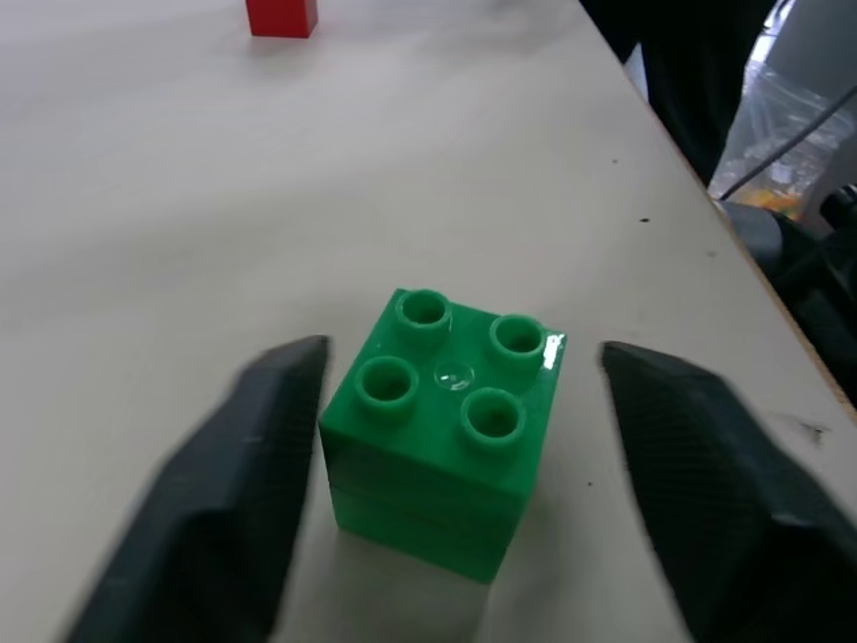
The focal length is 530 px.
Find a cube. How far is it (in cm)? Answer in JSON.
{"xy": [433, 422], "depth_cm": 8.5}
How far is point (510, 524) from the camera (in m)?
0.084
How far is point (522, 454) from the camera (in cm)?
8.2
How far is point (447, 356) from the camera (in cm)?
9.4
